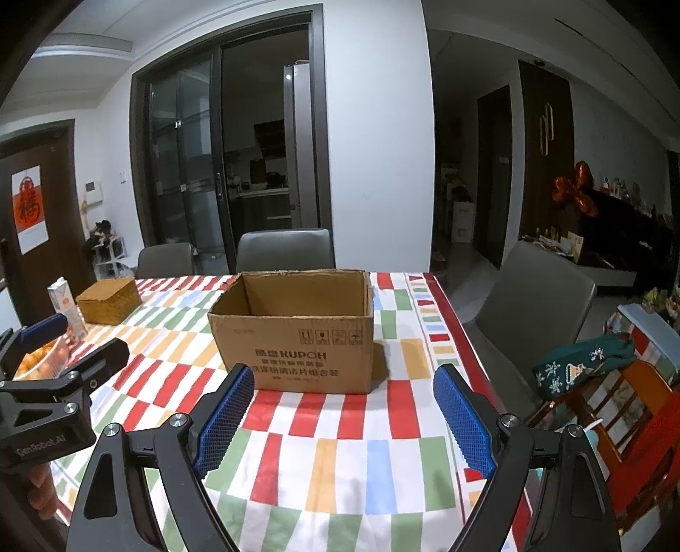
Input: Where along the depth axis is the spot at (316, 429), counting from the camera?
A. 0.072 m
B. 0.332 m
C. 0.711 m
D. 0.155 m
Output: B.
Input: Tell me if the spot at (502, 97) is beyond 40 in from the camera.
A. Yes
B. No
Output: A.
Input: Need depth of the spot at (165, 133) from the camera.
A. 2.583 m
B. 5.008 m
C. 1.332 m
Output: C.
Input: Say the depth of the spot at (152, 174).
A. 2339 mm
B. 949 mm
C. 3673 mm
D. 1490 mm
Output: D.
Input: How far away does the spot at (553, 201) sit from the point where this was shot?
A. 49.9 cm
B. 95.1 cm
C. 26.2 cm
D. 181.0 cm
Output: D.
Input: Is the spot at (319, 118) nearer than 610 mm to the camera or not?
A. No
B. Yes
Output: A.
